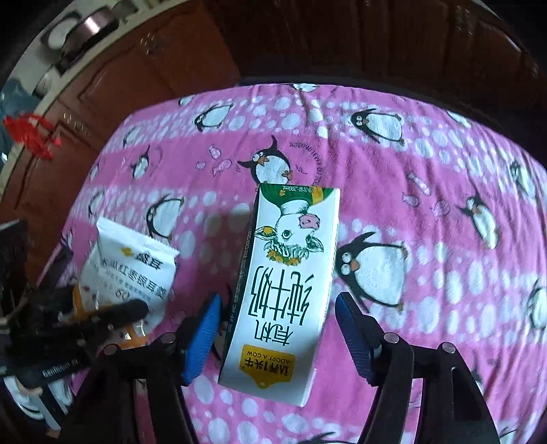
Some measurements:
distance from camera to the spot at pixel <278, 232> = 10.4 centimeters
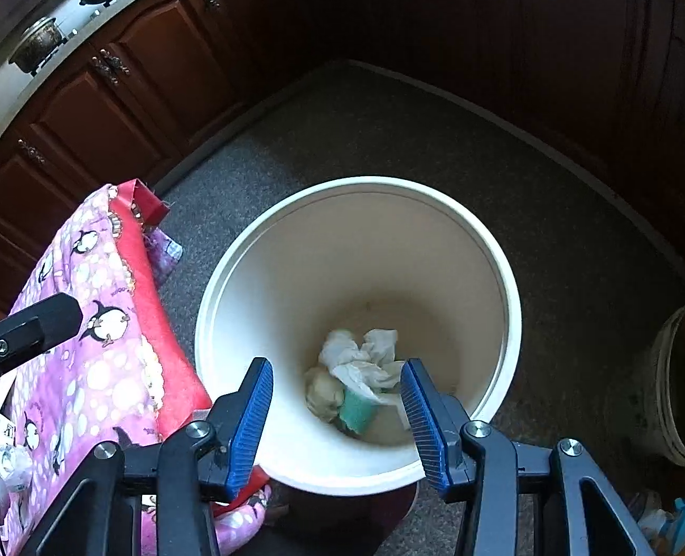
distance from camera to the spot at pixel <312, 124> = 112.7 centimeters
